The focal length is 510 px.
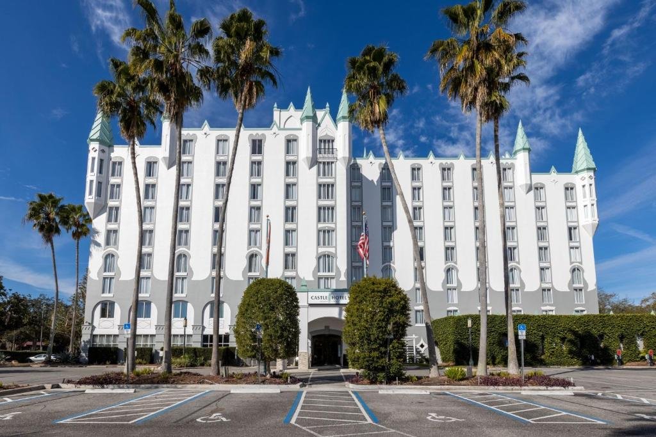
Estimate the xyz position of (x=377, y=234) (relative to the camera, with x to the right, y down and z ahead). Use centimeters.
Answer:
(597, 192, 6122)

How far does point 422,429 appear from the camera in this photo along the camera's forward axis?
13.8 metres

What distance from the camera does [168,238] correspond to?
193 feet

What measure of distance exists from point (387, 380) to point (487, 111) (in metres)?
15.8

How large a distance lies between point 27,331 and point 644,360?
224 ft

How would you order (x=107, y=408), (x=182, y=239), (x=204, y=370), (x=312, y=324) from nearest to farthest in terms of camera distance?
1. (x=107, y=408)
2. (x=204, y=370)
3. (x=312, y=324)
4. (x=182, y=239)

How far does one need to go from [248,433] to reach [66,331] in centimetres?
7514

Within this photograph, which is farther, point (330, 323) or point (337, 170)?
point (337, 170)

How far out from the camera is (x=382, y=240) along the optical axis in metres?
61.2

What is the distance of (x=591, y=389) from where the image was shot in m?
24.4

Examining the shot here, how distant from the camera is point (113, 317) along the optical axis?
57312 mm

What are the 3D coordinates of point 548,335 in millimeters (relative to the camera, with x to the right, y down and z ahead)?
(19124, 10188, 44281)

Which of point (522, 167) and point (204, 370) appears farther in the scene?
point (522, 167)

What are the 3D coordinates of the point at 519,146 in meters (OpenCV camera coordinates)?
(23.84, -9.03, 63.53)

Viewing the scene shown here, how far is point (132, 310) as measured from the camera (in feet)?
98.6

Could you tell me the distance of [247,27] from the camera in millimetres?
28797

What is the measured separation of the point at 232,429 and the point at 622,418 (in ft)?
38.1

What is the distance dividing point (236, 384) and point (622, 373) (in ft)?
88.9

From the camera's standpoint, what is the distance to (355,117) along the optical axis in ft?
105

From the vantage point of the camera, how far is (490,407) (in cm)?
1802

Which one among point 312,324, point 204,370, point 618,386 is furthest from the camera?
point 312,324

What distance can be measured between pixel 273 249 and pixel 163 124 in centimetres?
1950

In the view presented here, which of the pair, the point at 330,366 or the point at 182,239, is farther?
the point at 182,239
